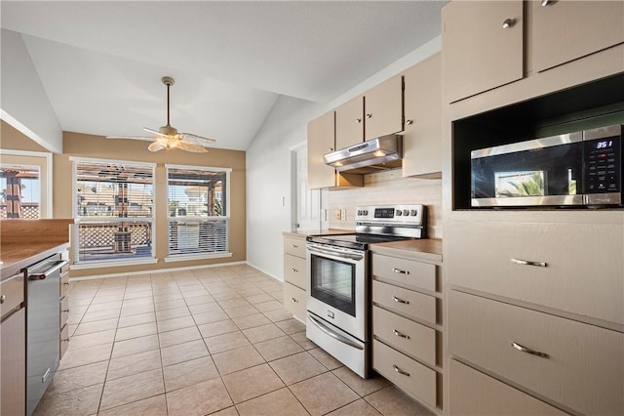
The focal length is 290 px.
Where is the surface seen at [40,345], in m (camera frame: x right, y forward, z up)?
(-1.58, 1.66, -0.80)

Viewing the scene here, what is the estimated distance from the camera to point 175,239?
225 inches

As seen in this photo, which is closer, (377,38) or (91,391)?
(91,391)

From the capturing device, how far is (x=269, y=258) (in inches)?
200

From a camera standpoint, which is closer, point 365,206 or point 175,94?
point 365,206

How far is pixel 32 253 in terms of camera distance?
1.67 m

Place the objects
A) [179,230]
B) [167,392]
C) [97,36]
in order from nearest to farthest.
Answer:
[167,392] < [97,36] < [179,230]

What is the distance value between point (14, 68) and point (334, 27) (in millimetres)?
3226

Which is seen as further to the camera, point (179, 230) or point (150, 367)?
point (179, 230)

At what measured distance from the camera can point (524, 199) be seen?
127 centimetres

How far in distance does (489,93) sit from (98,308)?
4.45 metres

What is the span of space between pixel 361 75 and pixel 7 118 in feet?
11.5

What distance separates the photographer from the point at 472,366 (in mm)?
1339

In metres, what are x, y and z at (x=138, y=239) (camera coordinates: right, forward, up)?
(-3.30, 5.46, -0.60)

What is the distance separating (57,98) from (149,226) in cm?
245

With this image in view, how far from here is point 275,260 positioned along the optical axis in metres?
4.84

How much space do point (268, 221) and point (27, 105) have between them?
3387 mm

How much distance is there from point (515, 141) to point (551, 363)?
118cm

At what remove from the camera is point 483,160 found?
55.9 inches

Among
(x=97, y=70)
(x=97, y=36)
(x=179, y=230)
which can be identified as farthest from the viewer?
(x=179, y=230)

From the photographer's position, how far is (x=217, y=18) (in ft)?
6.73

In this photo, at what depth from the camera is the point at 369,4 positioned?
75.4 inches

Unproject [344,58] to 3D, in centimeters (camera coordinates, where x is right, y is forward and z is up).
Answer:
(30, 259, 136)
